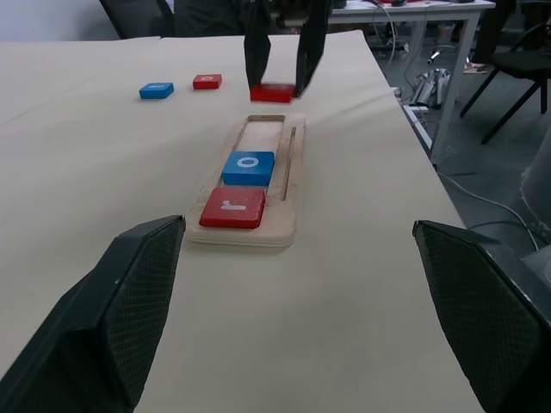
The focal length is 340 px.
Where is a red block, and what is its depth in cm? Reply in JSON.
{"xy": [207, 81], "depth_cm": 38.3}
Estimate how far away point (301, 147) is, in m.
0.245
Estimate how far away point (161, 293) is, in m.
0.083
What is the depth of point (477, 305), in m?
0.071
